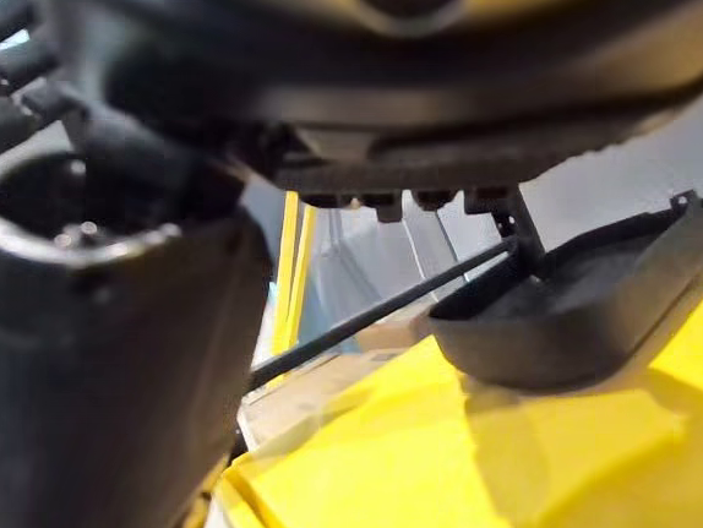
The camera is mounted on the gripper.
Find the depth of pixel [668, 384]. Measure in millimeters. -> 138
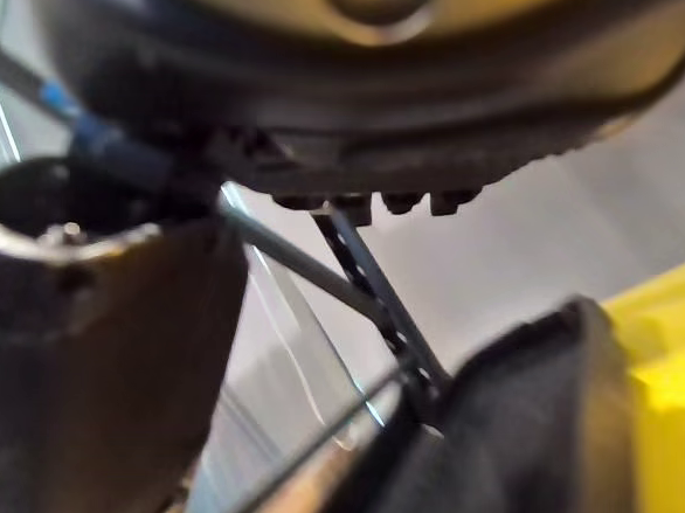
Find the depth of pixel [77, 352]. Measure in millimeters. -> 42
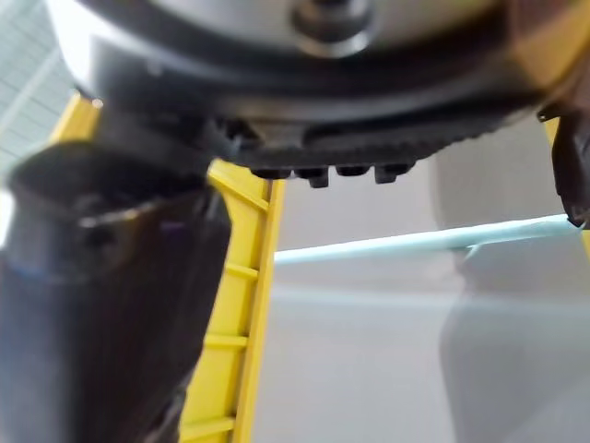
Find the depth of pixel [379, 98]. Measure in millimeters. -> 52
